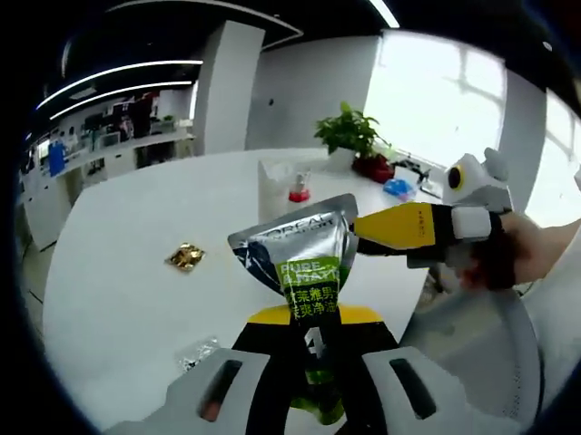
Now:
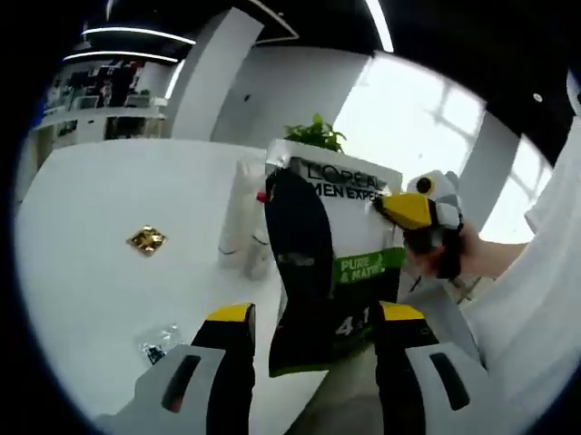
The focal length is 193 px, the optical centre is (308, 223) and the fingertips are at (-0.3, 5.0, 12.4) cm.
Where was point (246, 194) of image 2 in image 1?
[275, 197]
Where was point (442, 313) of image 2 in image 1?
[506, 314]
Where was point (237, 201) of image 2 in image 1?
[266, 205]
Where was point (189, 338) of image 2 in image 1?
[230, 344]
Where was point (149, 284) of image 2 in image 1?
[189, 300]
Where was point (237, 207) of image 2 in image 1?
[266, 212]
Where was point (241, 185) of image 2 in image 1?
[266, 187]
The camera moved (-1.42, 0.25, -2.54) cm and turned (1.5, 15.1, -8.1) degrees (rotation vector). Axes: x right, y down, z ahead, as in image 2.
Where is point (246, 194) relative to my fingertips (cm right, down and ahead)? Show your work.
Match in image 1: (275, 197)
Lens distortion: too large to triangulate
Depth ≈ 24.6 cm
Right of the camera ≈ -8.3 cm
Down from the camera ≈ -3.9 cm
Offset = (right, down, depth) - fingertips = (-8.3, -3.9, 24.6) - (-0.3, 5.0, 12.4) = (-8.0, -8.9, 12.2) cm
Would the fingertips close on that exact spot? no
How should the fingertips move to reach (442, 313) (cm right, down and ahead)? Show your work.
Match in image 1: (506, 314)
Lens distortion: too large to triangulate
Depth ≈ 19.9 cm
Right of the camera ≈ 18.7 cm
Down from the camera ≈ 12.5 cm
Offset = (right, down, depth) - fingertips = (18.7, 12.5, 19.9) - (-0.3, 5.0, 12.4) = (19.0, 7.5, 7.5) cm
Would the fingertips close on that exact spot? no
